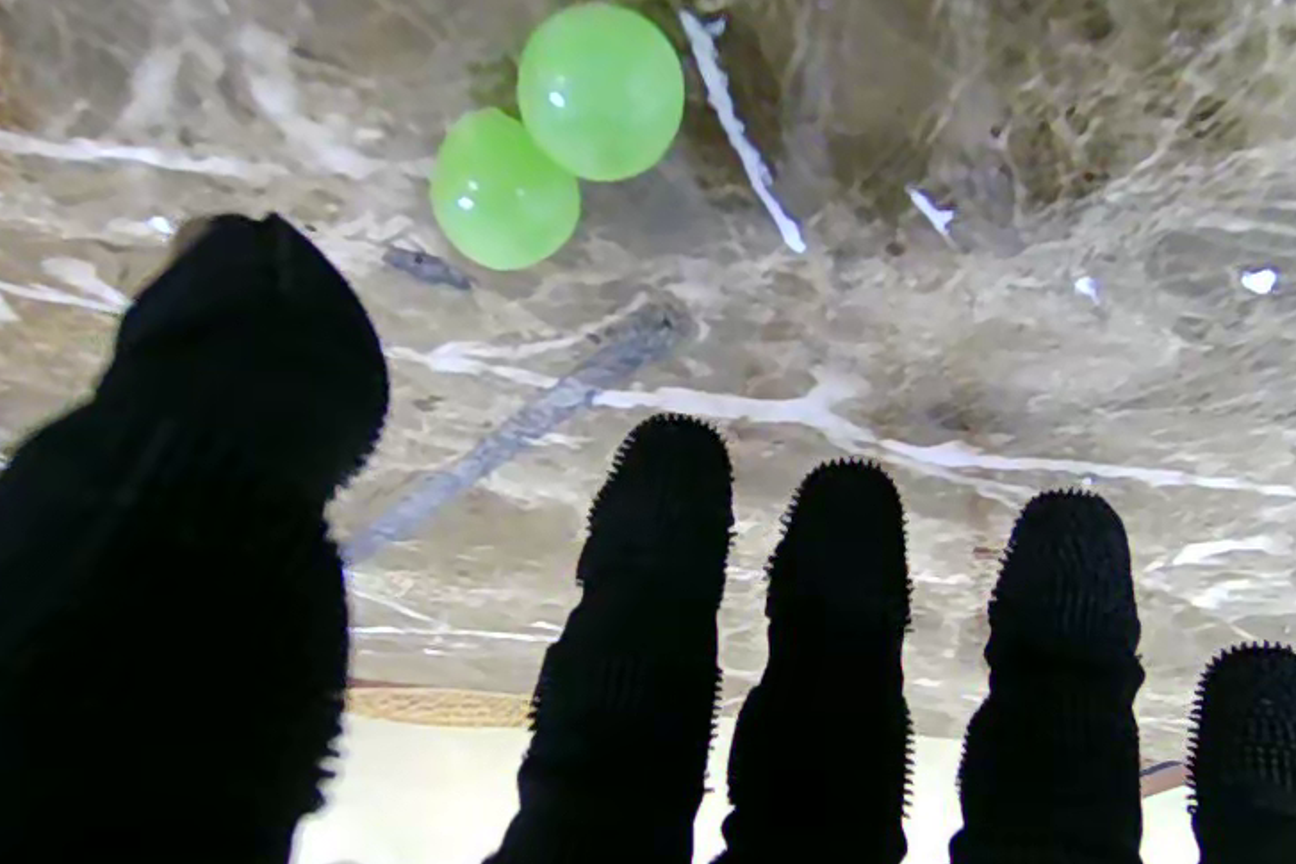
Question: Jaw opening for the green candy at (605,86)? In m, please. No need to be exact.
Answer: 0.02

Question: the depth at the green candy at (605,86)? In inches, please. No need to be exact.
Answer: 4

